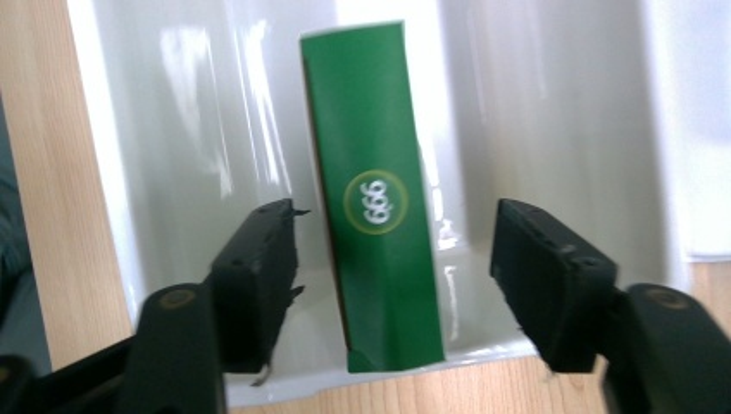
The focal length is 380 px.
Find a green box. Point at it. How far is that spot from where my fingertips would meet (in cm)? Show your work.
Where the fingertips would meet: pixel (394, 228), depth ~ 11.2 cm
Green box: pixel (374, 218), depth ~ 7.8 cm
Forward = object depth - fingertip depth = 7.8 - 11.2 = -3.4 cm
Right of the fingertips ~ -0.7 cm
Down from the fingertips ~ -0.4 cm
Total distance = sqrt(forward**2 + right**2 + down**2) = sqrt((-3.4)**2 + (-0.7)**2 + (-0.4)**2) = 3.5 cm
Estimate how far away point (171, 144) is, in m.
0.235
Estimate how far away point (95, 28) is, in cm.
23.4
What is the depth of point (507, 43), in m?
0.233
